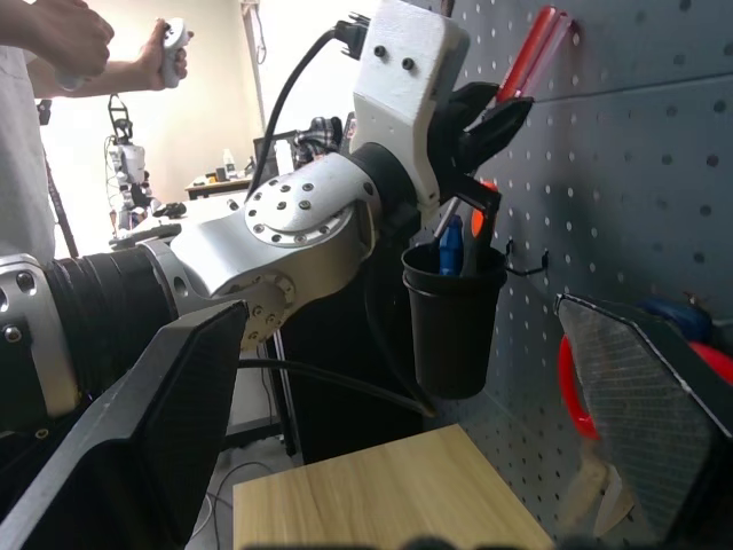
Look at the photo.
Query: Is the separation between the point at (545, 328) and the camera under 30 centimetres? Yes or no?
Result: no
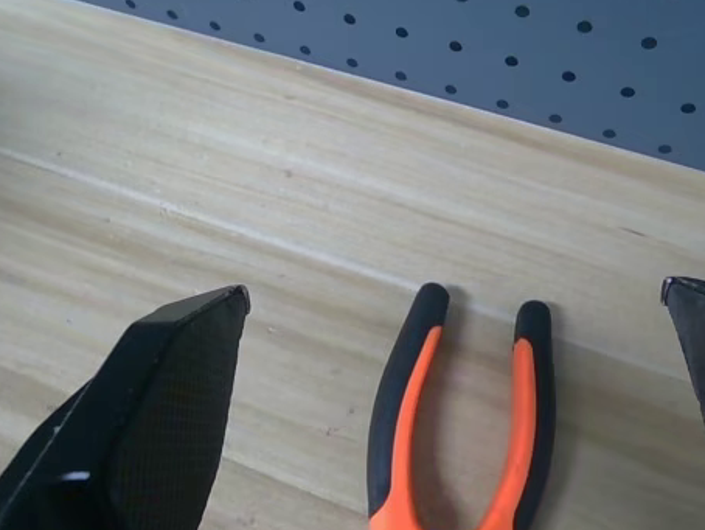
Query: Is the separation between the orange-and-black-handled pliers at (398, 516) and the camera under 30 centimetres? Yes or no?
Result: yes
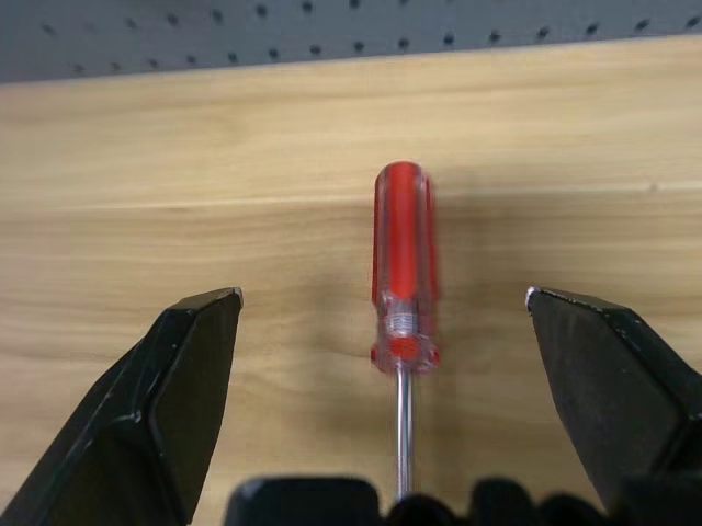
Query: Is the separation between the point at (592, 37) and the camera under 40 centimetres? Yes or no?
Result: yes
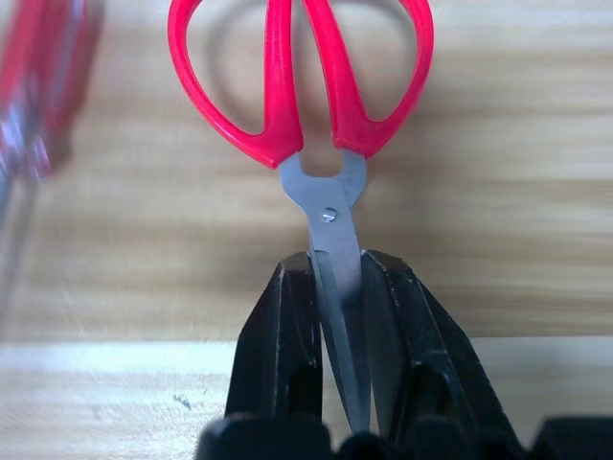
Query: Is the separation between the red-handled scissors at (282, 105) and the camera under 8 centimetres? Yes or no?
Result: no
